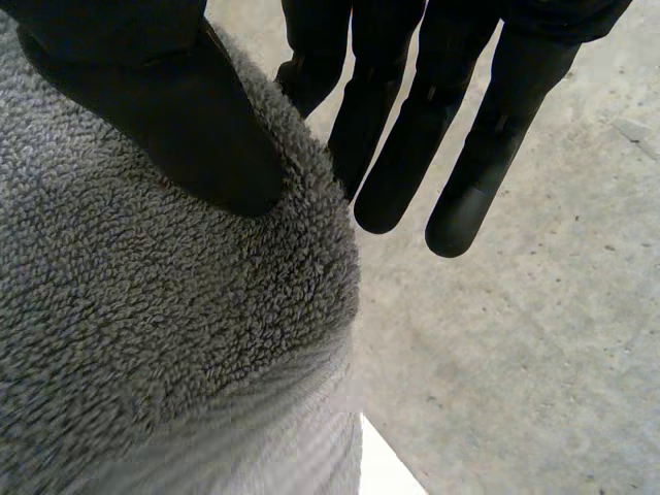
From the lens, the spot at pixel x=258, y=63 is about 73.6 cm away.
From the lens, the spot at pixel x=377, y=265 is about 66.5 cm away.
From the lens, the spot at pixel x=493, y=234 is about 60.4 cm away.
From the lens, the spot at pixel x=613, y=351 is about 55.3 cm away.
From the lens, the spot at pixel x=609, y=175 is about 55.1 cm away.
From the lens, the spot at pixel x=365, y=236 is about 67.3 cm away.
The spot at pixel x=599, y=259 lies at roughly 55.7 cm from the camera.
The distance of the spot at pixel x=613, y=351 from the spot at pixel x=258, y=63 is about 72.7 cm.
